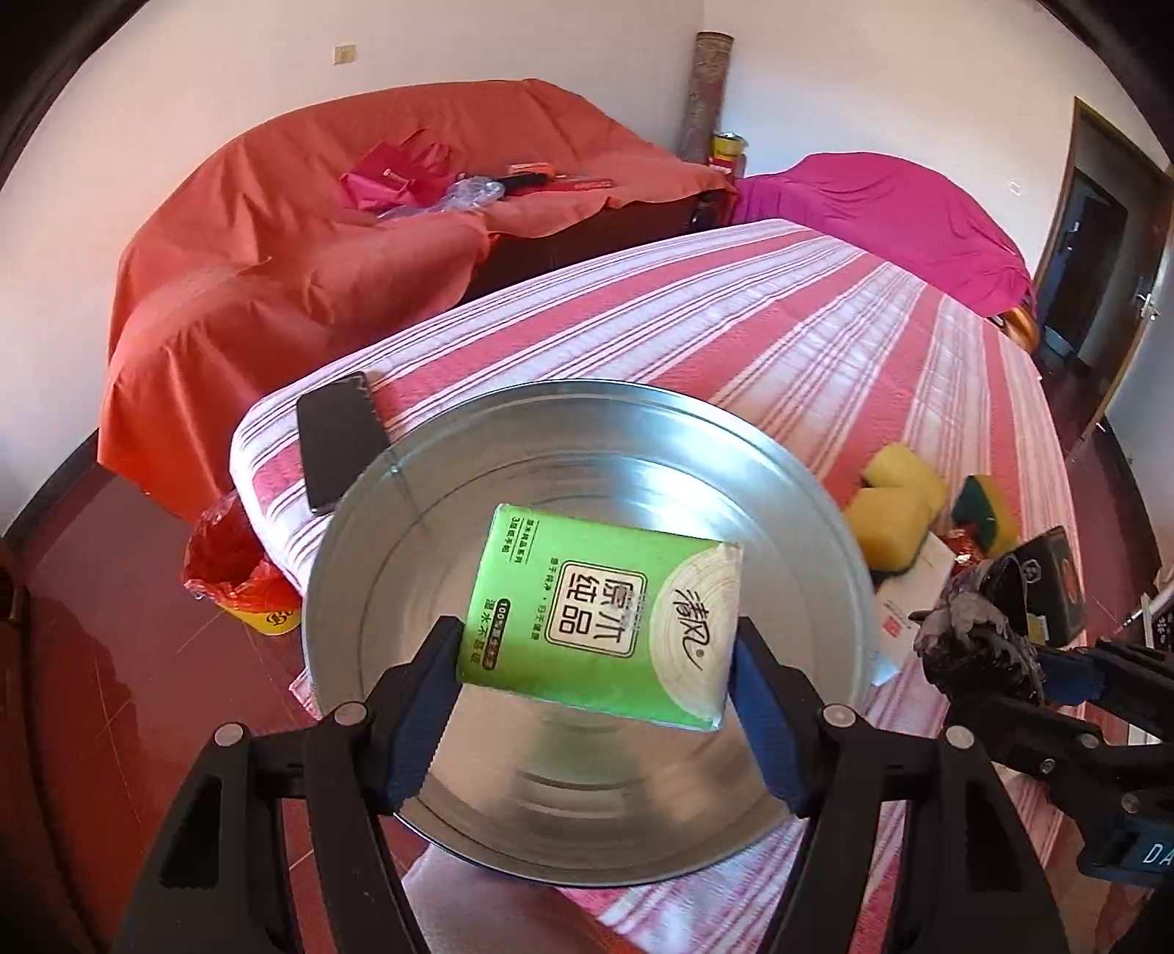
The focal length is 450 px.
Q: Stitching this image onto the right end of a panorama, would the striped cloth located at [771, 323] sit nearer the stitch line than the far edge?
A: no
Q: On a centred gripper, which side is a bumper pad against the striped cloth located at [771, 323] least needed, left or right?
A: left
